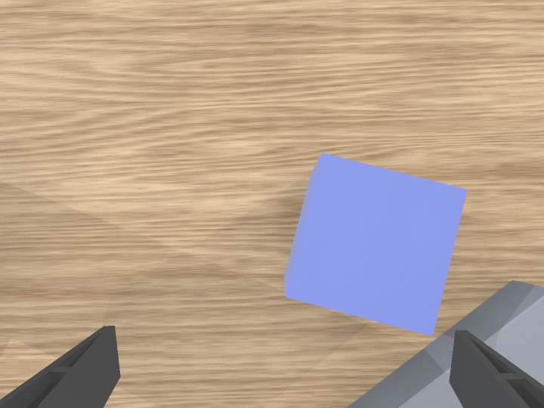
[request] Along the approach axis only, how far from the fingertips to point (211, 208)? A rough figure will do.
[reply] ~9 cm.
[request] Along the approach axis only, how far from the fingertips to the cube located at (374, 243)? A rough figure will do.
[reply] ~3 cm.
[request] Along the approach axis only, how far from the fingertips to point (392, 318)? A rough figure will do.
[reply] ~2 cm.
